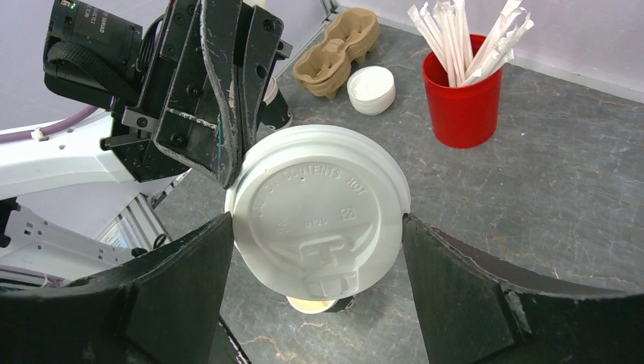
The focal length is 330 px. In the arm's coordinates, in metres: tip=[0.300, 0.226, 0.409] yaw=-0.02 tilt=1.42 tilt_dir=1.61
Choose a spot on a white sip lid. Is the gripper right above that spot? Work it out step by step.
White sip lid: pixel (318, 199)
Going straight down, the gripper lands at: (316, 219)
Error right in the picture ≈ 0.005 m
Error up in the picture ≈ 0.004 m
Picture right, in the arm's axes = (cos(yaw), sin(yaw)) = (cos(-0.02), sin(-0.02)) = (1.000, -0.020)
Picture up, in the arm's axes = (-sin(yaw), cos(yaw)) = (0.020, 1.000)
Move = error right × picture right + error up × picture up = 0.005 × (1.000, -0.020) + 0.004 × (0.020, 1.000) = (0.005, 0.004) m
Target = tip + move = (0.300, 0.226) + (0.005, 0.004) = (0.305, 0.230) m
Distance to move = √(0.005² + 0.004²) = 0.006 m
Lined up (within 0.02 m)? 0.006 < 0.02, so yes
